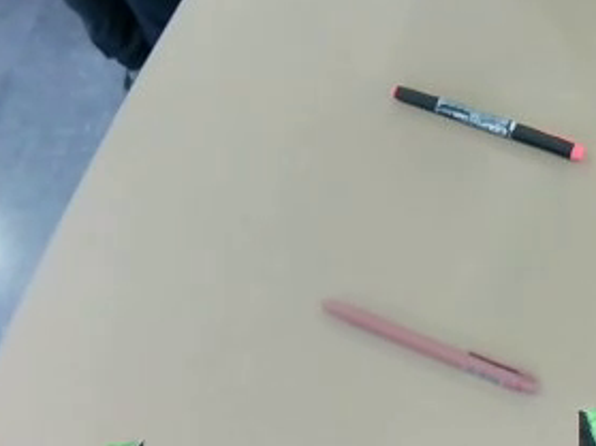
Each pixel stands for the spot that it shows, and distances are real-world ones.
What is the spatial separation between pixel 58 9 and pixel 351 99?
1.632 m

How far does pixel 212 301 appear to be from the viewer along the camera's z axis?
0.508 m

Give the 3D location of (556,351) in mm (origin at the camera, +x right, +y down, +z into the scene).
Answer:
(154, 77, 441)

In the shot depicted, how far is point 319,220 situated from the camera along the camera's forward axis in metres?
0.509

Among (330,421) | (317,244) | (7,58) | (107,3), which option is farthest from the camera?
(7,58)

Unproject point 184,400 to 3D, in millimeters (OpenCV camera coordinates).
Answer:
(-74, 114, 489)

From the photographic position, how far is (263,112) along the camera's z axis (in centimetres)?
54.8

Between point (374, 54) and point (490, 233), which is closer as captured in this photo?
point (490, 233)

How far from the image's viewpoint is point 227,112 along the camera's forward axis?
0.556 meters

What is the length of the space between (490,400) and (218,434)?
17.0 centimetres

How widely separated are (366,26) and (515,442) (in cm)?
31.0

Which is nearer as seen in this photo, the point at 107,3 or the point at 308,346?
the point at 308,346

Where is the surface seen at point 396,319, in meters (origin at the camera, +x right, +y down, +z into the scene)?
(0.060, 0.059, 0.474)

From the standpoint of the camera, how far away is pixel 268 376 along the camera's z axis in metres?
0.481

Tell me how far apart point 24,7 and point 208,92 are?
1.644 meters

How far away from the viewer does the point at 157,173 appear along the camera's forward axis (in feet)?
1.815

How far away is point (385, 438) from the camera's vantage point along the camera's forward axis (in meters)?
0.449

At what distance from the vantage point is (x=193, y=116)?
22.11 inches

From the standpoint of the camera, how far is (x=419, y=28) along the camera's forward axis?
1.779 ft

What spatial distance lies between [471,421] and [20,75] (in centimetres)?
174.1

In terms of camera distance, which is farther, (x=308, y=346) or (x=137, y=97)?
(x=137, y=97)

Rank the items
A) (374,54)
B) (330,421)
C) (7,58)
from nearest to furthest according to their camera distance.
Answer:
(330,421) → (374,54) → (7,58)

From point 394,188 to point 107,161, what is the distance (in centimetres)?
21.6
